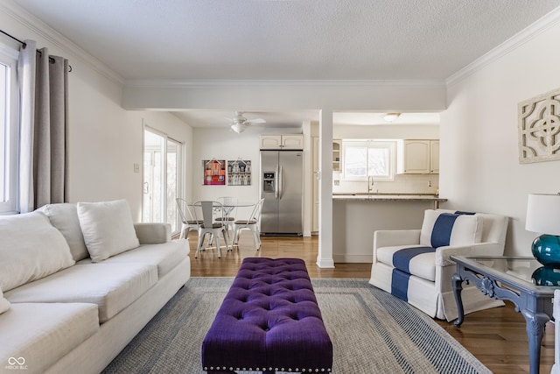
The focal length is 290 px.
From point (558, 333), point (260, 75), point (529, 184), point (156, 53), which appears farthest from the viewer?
point (260, 75)

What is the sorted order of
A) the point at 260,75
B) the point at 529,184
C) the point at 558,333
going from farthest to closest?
the point at 260,75 → the point at 529,184 → the point at 558,333

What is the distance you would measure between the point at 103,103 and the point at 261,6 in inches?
91.1

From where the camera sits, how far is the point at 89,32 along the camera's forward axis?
2.70 m

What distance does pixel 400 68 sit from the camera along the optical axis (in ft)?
11.2

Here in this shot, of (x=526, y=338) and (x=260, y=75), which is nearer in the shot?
(x=526, y=338)

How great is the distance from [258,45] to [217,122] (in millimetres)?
3484

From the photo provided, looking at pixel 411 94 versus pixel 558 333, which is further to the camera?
pixel 411 94

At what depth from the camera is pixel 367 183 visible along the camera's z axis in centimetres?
673

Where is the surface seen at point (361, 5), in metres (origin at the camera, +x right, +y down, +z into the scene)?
(0.63, -1.39, 2.25)

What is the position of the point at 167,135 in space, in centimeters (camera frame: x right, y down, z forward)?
(-205, -94, 536)

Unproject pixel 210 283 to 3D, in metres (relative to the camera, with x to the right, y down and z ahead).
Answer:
(-0.75, 1.04, 3.17)

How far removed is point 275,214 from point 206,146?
2272 mm

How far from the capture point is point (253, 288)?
72.6 inches

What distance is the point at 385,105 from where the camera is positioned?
3.82 meters

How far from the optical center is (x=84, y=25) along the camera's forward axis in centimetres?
257

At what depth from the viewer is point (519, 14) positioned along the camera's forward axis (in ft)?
7.68

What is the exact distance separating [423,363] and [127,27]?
3413mm

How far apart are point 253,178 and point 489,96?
4.71 metres

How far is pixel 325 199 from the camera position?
12.7 ft

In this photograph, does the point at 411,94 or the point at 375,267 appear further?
the point at 411,94

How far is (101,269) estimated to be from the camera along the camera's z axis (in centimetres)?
205

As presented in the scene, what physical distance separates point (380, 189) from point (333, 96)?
3.48m
